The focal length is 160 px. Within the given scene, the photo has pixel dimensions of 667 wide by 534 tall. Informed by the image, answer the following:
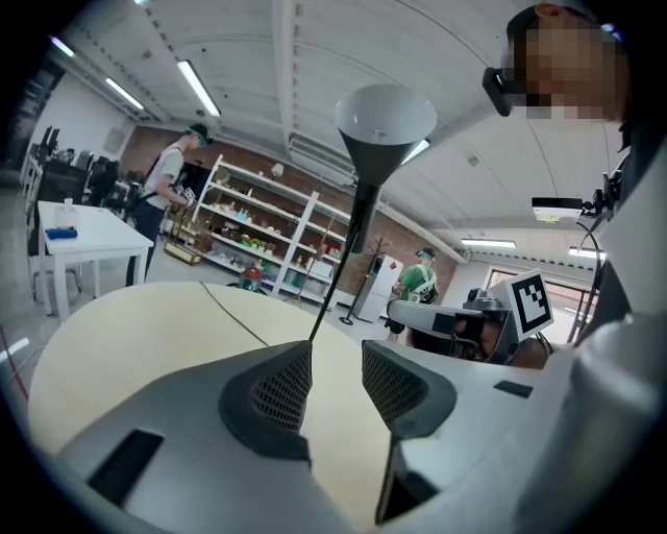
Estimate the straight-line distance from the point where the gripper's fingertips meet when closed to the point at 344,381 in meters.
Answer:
0.454

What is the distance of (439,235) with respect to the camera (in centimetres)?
387.9

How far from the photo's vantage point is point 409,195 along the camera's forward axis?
2961mm

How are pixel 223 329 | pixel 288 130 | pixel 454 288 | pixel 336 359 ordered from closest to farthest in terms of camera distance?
pixel 223 329, pixel 336 359, pixel 288 130, pixel 454 288

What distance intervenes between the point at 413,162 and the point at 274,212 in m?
2.432

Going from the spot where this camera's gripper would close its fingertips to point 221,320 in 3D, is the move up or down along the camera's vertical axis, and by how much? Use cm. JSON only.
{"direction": "down", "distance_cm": 13.6}

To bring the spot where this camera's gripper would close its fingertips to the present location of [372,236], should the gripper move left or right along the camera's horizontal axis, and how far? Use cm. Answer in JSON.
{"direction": "right", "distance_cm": 87.9}

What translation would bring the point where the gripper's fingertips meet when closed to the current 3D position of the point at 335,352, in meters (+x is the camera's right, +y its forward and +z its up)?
(-0.009, 0.472, -0.292)

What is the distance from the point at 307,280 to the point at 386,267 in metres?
1.687

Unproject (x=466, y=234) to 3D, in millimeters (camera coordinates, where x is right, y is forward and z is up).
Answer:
(3126, 3098, 751)

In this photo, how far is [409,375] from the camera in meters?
0.074

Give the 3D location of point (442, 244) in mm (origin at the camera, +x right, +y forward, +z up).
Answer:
(2828, 3691, 556)

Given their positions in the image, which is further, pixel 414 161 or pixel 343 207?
pixel 343 207

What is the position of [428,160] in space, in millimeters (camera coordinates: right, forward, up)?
(1328, 1805, 1503)

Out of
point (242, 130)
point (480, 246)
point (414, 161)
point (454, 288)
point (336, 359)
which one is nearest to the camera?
point (336, 359)

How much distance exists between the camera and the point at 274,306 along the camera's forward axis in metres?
0.763

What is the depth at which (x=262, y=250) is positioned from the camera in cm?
285.9

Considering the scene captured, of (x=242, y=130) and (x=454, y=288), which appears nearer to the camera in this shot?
(x=242, y=130)

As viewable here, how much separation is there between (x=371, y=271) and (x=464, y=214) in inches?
88.82

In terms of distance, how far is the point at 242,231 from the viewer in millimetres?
2964

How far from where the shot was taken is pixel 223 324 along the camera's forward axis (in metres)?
0.443

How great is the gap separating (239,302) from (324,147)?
9.134ft

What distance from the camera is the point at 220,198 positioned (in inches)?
109.22

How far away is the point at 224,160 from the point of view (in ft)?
8.909

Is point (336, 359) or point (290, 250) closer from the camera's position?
point (336, 359)

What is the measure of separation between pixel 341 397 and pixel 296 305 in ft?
8.028

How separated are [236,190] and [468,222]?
4635 mm
